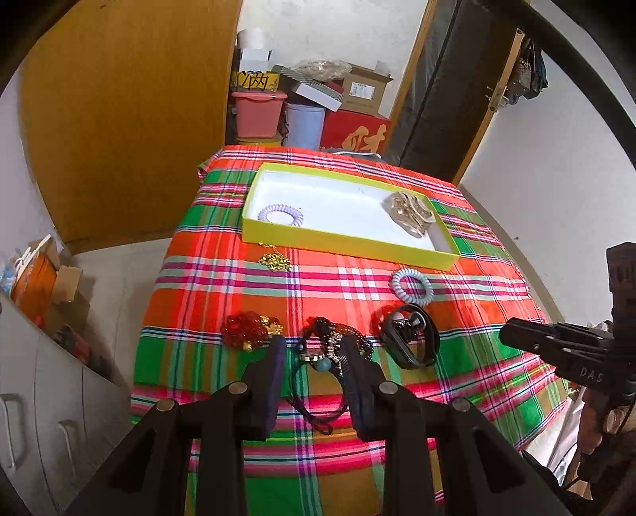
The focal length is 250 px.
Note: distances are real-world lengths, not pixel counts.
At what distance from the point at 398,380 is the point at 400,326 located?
5.2 cm

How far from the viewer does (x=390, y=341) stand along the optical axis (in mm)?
209

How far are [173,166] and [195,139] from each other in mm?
120

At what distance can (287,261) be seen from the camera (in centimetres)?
26.0

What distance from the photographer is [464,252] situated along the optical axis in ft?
1.160

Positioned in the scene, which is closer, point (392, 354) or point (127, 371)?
point (392, 354)

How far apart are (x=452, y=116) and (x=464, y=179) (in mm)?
588

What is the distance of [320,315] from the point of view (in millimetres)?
227

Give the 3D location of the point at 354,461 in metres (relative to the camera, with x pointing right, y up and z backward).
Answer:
(0.030, -0.141, -0.146)

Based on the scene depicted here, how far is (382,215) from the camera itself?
0.356m

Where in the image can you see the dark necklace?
(332,345)

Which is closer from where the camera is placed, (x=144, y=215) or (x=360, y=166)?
(x=360, y=166)

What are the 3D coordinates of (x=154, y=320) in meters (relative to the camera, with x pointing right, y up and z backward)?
(-0.146, -0.040, -0.184)

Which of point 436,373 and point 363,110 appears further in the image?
point 363,110

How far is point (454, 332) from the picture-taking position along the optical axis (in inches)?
9.60

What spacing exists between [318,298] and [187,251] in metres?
0.151

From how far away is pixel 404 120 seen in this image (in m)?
1.506

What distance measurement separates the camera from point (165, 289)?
206mm
